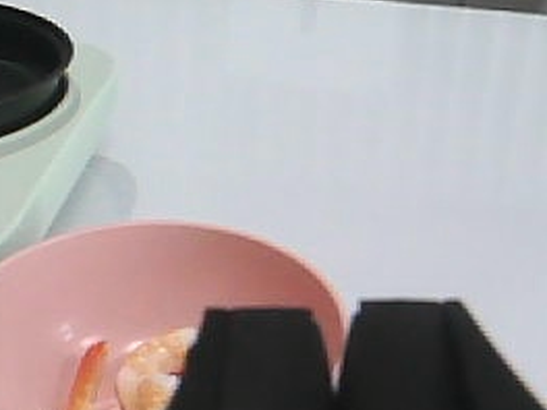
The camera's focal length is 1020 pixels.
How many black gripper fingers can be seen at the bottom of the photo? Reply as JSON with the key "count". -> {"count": 2}
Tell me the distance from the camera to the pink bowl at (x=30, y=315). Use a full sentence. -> The pink bowl at (x=30, y=315) is at a depth of 38 cm.
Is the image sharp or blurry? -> Somewhat blurry
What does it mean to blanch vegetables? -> Boil briefly, then cool in ice water
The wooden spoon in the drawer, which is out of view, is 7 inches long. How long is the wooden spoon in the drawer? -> The wooden spoon in the drawer is 7 inches long.
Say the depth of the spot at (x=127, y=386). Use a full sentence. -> The camera sees the spot at (x=127, y=386) at a depth of 38 cm.
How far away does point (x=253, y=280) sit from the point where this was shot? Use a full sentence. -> Point (x=253, y=280) sits 40 cm from the camera.
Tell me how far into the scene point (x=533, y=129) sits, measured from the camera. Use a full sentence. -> In camera coordinates, point (x=533, y=129) has a depth of 66 cm.
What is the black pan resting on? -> The black pan is resting on a pale green appliance that looks like a portable stove.
